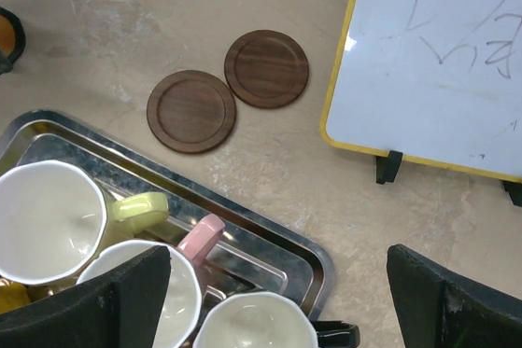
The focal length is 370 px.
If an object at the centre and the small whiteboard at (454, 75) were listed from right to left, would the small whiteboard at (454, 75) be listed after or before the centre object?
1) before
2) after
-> 1
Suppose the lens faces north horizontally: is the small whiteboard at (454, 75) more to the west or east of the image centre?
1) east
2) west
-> 1
